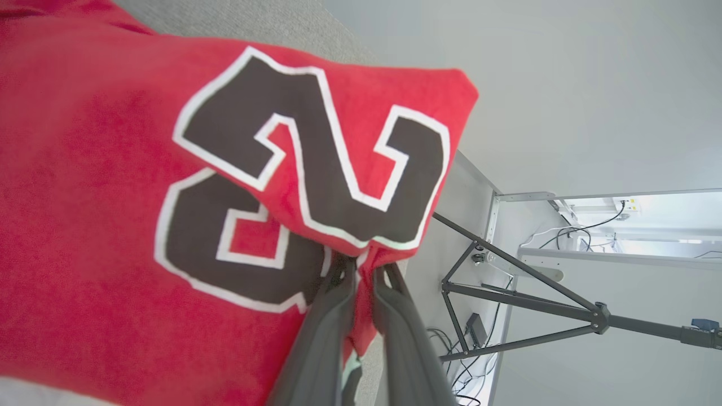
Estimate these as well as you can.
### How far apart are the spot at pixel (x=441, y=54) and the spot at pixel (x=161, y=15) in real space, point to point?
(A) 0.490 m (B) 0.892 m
(A)

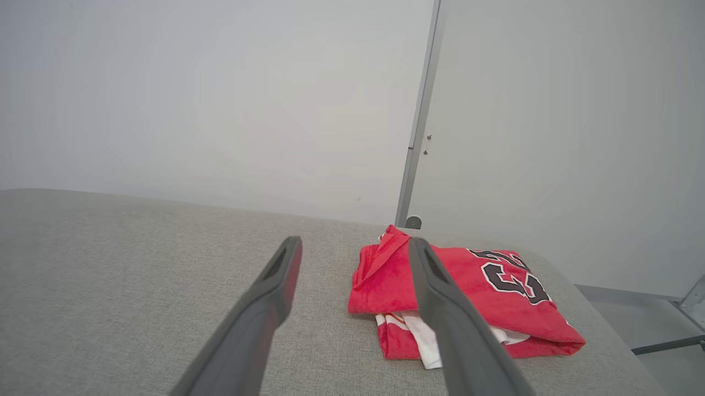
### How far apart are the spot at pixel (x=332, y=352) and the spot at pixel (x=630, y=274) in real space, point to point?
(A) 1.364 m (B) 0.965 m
(B)

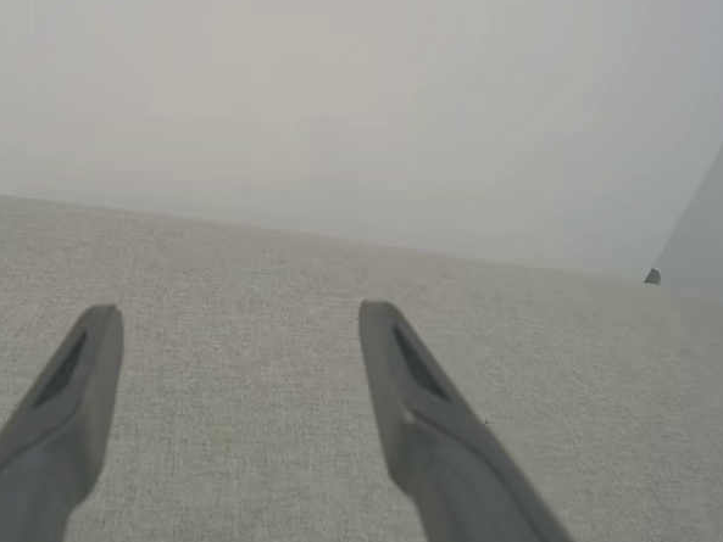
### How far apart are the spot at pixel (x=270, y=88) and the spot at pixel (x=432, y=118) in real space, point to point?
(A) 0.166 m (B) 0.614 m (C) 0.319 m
(A)

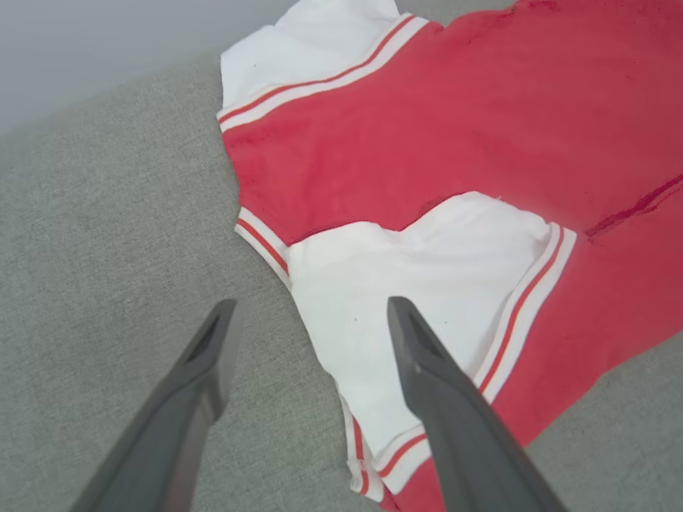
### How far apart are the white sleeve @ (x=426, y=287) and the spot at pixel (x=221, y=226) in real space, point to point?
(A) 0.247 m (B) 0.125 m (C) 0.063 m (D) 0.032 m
(B)

